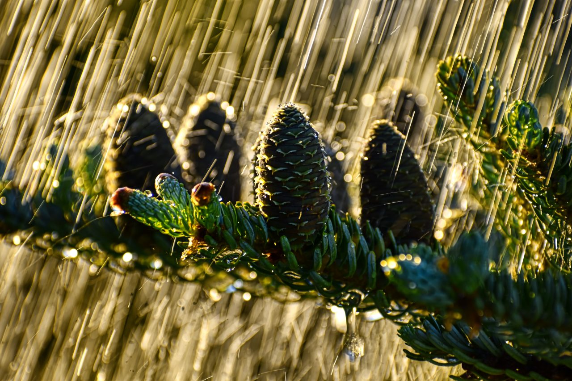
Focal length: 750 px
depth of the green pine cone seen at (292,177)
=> roughly 294 mm
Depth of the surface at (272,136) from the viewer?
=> roughly 299 mm
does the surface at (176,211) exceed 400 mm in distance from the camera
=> no
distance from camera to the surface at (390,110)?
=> roughly 421 mm
